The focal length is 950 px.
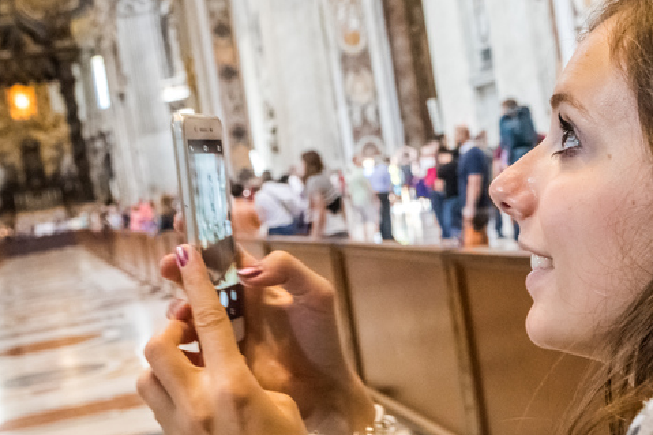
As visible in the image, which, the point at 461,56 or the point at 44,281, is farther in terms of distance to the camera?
the point at 44,281

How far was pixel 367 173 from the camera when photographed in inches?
537

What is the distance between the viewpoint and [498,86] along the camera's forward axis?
33.5ft

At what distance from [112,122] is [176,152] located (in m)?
47.0

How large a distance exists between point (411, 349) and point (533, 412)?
128 centimetres

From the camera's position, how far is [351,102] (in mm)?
14594

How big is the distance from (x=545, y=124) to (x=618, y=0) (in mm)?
8321

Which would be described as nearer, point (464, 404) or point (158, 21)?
point (464, 404)

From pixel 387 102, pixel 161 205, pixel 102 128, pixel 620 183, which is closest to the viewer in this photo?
pixel 620 183

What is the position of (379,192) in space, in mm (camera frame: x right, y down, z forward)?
(721, -333, 12836)

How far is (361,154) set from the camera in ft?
47.4

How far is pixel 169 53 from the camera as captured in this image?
3511cm

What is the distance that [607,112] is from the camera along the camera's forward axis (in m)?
0.86

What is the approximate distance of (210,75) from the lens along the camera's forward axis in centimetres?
2096

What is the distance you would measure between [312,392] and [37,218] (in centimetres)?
5515

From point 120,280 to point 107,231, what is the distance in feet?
28.5

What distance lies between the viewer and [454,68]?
489 inches

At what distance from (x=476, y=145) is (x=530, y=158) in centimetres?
825

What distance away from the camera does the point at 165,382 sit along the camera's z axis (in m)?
1.08

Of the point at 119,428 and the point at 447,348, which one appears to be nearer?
the point at 447,348

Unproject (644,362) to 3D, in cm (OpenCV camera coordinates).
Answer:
(28, 13, 83)

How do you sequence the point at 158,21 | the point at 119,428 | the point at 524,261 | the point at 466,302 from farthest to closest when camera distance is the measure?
the point at 158,21 → the point at 119,428 → the point at 466,302 → the point at 524,261

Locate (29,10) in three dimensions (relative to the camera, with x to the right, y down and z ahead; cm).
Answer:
(-1698, -1184, 5416)
